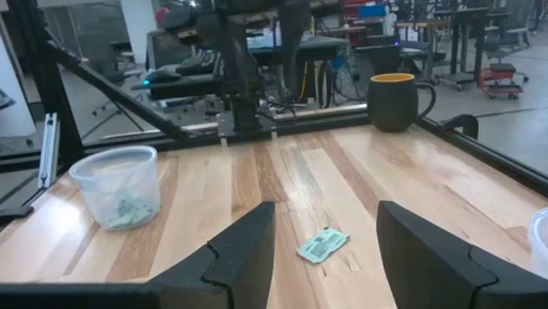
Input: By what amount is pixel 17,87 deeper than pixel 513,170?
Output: About 120.6 inches.
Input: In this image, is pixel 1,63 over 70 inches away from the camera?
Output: Yes.
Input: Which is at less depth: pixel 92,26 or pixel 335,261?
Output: Pixel 335,261.
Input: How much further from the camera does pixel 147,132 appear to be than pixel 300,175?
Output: About 10.0 inches.
